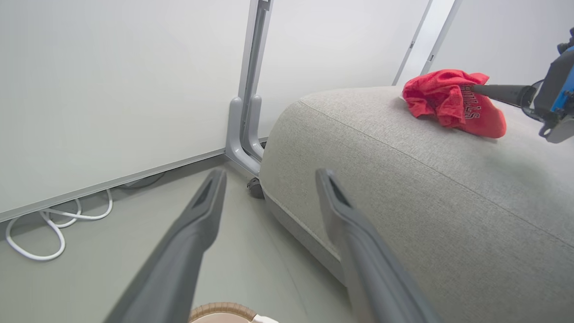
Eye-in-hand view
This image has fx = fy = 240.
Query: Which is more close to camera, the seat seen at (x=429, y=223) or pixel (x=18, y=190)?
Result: seat seen at (x=429, y=223)
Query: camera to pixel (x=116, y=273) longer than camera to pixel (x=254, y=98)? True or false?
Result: false
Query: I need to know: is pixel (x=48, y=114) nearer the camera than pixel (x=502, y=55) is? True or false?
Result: true
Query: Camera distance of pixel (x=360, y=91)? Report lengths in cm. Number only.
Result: 52.4
